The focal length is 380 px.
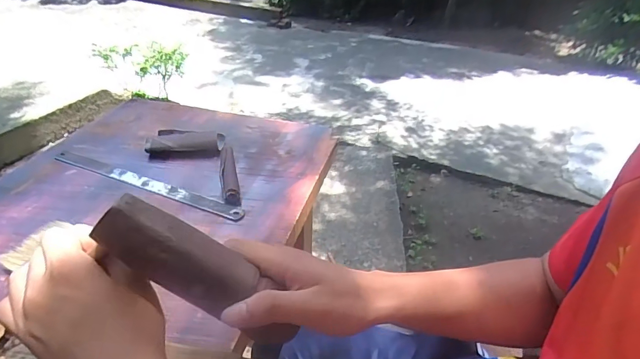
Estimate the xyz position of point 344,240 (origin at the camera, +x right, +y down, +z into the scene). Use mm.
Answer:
(99, 249, 1577)

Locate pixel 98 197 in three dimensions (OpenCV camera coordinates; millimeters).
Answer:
(-276, 22, 479)

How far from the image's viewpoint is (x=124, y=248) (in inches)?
9.99

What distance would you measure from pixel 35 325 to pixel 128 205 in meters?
0.094

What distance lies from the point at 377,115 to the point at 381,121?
0.110 m

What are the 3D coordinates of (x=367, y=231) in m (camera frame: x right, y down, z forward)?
(0.199, 0.220, 1.617)

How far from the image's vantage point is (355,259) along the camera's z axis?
1487 mm

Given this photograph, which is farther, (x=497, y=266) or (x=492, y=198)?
(x=492, y=198)

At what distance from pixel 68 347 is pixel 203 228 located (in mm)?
205

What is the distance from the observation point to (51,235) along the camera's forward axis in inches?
11.22

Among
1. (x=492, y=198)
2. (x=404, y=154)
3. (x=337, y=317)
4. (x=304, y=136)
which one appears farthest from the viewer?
(x=404, y=154)

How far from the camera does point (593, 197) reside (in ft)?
7.127

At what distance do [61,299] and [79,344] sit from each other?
0.102ft

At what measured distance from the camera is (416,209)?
191.5 cm

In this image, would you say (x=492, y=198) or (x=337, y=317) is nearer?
(x=337, y=317)

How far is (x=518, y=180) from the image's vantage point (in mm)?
2272

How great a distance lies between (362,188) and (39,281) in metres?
1.672

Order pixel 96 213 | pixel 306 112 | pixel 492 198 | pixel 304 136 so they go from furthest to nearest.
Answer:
pixel 306 112
pixel 492 198
pixel 304 136
pixel 96 213

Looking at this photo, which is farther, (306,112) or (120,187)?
(306,112)

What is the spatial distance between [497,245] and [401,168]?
66.3 centimetres

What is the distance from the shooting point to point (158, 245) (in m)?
0.257

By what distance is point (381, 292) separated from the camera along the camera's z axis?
12.73 inches

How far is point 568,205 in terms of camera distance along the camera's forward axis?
2081 millimetres
